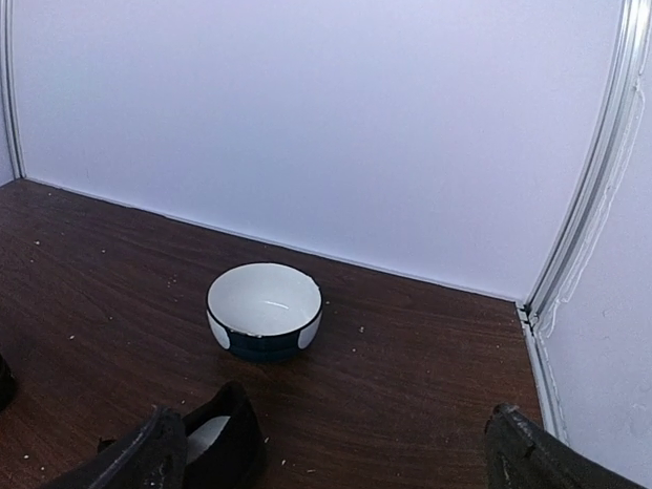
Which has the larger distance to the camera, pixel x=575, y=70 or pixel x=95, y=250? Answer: Pixel x=95, y=250.
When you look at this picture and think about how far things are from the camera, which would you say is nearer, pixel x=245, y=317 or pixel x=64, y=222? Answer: Pixel x=245, y=317.
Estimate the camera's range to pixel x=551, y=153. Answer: About 0.406 meters.
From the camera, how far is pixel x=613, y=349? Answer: About 0.300 meters.
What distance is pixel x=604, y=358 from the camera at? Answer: About 0.312 meters.
